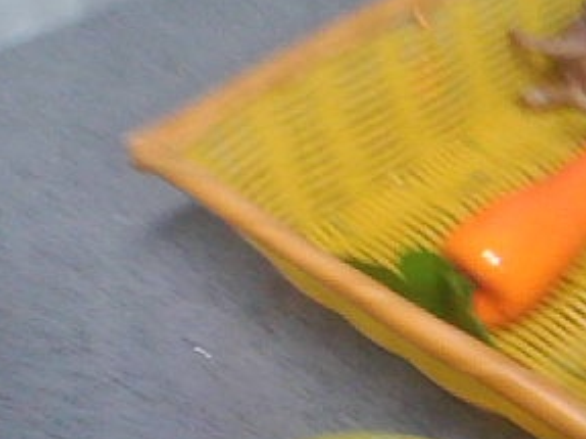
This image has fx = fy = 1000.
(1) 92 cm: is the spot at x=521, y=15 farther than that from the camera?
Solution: Nope.
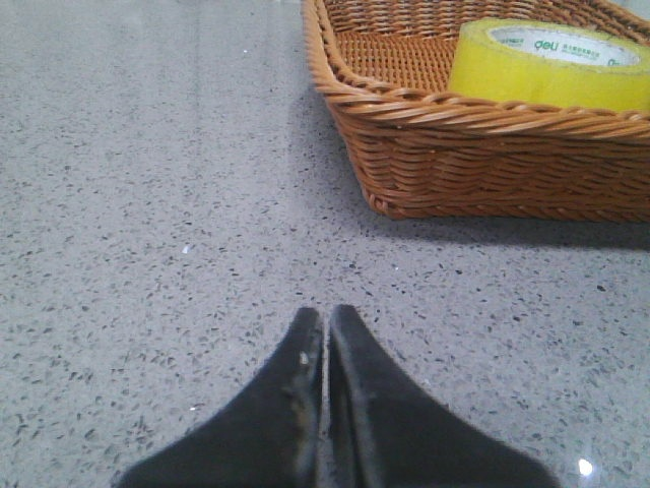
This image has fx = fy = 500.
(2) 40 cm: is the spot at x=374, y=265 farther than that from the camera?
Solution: Nope.
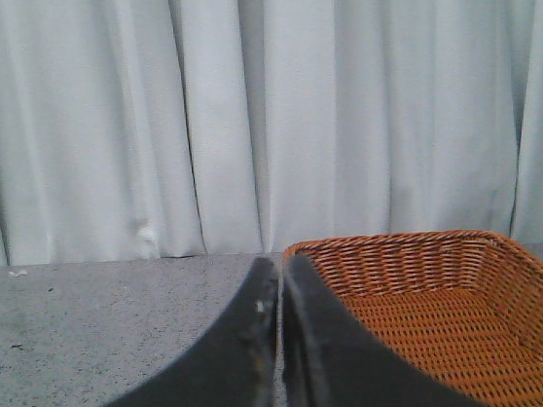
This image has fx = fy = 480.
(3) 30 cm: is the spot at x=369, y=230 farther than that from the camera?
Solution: Yep.
